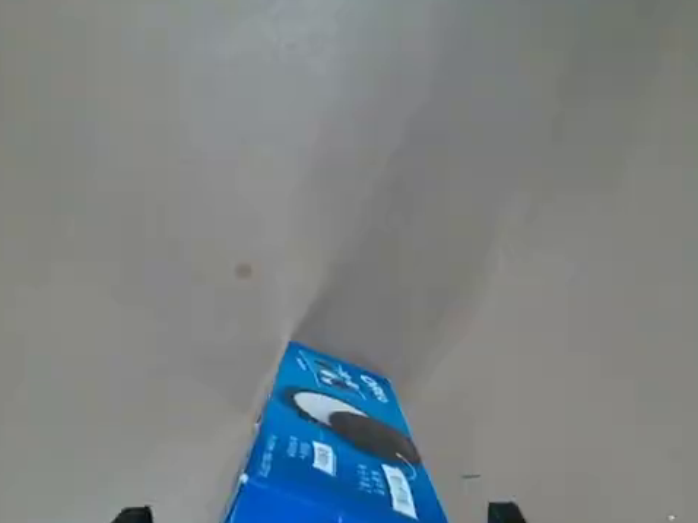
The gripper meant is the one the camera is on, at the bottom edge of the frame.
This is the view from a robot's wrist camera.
What lateral correction lines the TCP up with the blue packet @ (333, 522)?
Answer: For the blue packet @ (333, 522): 3 mm right.
